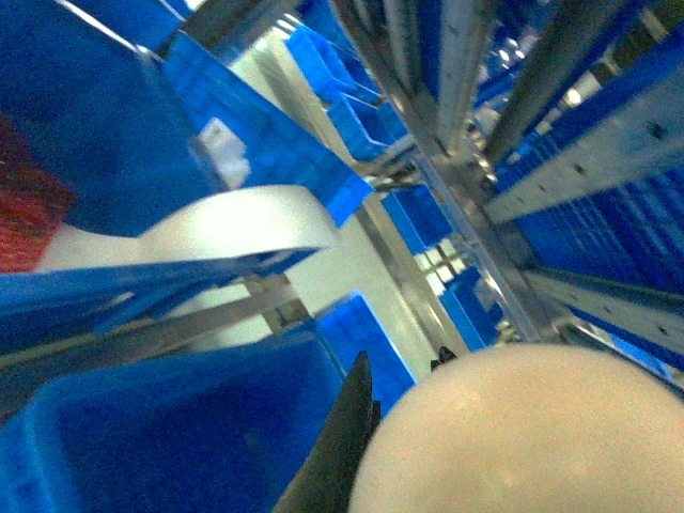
1. What's the as-the-crow-flies distance from the point at (362,484) to the point at (466,71) (centimeters)? No need to be exact. Leave out the unit.
52
2. How far is the point at (522,230) from where the picture was taken (centimeters)? No need to be exact. Leave out the unit.
74
3. For my depth test, please say which of the point at (423,417) and the point at (307,191) is the farther object.
point at (307,191)
4. please estimate depth for the point at (526,238)
Use centimeters. No need to be exact. Leave out the unit.
75
